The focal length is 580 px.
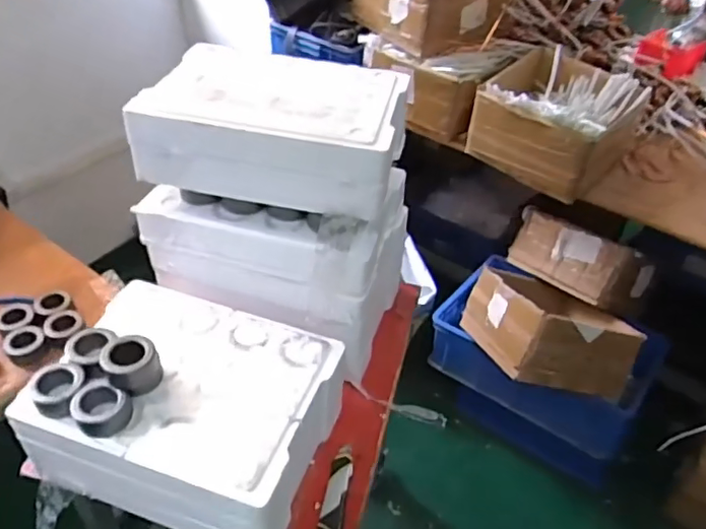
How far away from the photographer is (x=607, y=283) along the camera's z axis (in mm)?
1450

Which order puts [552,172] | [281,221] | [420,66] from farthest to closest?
[420,66] > [552,172] > [281,221]

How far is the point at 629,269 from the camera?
1.432 meters

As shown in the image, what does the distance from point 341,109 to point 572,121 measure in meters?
0.580

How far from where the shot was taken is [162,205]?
93.2 cm

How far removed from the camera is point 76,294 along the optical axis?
1197mm

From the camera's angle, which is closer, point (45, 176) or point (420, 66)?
point (420, 66)

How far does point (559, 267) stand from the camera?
154.1 centimetres

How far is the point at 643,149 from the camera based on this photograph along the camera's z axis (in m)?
1.513

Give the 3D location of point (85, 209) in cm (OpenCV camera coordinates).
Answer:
(-80.8, -16.5, 179.3)

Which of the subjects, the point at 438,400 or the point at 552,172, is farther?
the point at 438,400

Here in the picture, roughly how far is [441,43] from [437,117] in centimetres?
18.3

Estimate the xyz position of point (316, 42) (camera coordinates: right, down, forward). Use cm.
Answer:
(-10.0, -60.9, 162.0)

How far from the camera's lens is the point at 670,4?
80.61 inches

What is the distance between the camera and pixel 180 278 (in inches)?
38.74

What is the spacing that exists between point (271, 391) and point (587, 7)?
136.9 centimetres

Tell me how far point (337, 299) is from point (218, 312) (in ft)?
0.646

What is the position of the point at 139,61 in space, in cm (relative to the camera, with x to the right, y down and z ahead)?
(-63.3, -60.3, 176.9)

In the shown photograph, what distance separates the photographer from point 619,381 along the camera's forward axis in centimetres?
149.9

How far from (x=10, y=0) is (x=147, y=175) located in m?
0.983

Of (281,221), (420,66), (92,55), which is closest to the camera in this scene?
(281,221)

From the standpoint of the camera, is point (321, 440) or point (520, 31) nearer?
point (321, 440)

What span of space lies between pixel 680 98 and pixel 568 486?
3.546 feet
